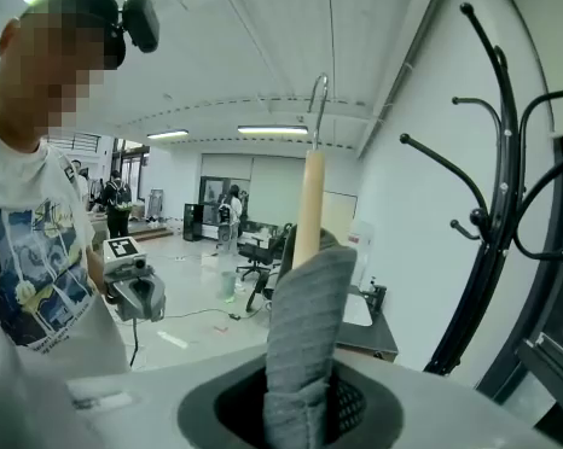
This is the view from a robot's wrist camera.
What depth would a depth sensor at the camera report for pixel [452, 284], in m?
0.5 m.
From this vantage point, how far off is pixel [365, 99], in m?
2.2 m.
Of the two, pixel [225, 158] and pixel [176, 105], which is closest to the camera?
Pixel [176, 105].
Tell me the distance between the camera and pixel [239, 173]. I need it in m.
5.2 m.
Tell me the distance between pixel [365, 99] and pixel [452, 284]. I need it in m.
2.7 m.
depth from camera for pixel [277, 192]
I need it in m.
4.9 m.
